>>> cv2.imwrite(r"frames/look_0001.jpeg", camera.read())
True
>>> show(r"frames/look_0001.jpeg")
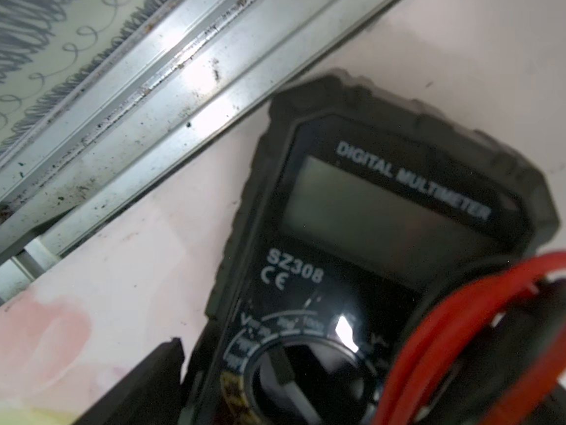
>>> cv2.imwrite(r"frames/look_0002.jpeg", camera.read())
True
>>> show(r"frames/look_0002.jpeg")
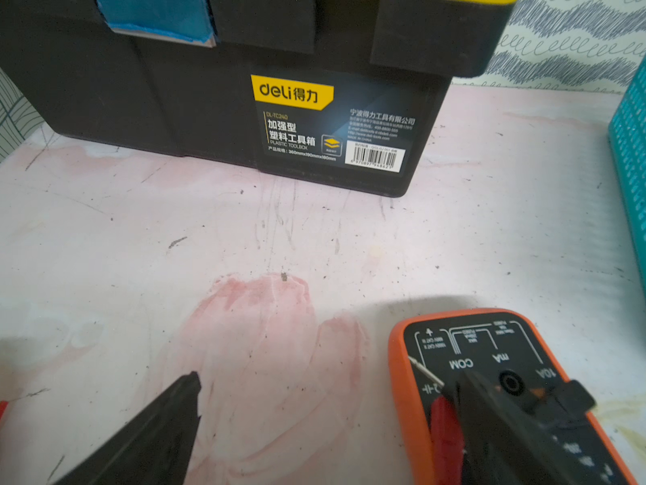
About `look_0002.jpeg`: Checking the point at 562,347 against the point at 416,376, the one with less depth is the point at 416,376.
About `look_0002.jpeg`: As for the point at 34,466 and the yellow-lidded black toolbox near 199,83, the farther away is the yellow-lidded black toolbox near 199,83.
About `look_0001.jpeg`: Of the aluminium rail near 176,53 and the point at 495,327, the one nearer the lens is the point at 495,327.
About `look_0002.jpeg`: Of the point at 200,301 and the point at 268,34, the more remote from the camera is the point at 200,301.
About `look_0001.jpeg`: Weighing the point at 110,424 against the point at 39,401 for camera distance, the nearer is the point at 110,424.
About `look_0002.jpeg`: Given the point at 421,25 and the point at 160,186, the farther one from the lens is the point at 160,186.
